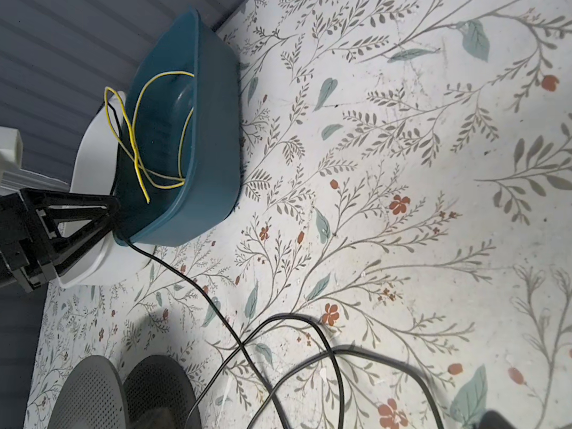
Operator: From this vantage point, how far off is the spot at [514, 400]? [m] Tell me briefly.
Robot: Relative to the camera, the spot at [514, 400] sits at a depth of 0.166 metres.
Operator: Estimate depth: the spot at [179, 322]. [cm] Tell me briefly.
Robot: The spot at [179, 322] sits 40.3 centimetres from the camera.
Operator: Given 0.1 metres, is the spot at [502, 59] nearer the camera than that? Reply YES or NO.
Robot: NO
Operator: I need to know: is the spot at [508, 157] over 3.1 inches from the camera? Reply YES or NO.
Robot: YES
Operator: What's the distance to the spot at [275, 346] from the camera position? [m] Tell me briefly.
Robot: The estimated depth of the spot at [275, 346] from the camera is 0.293 metres.
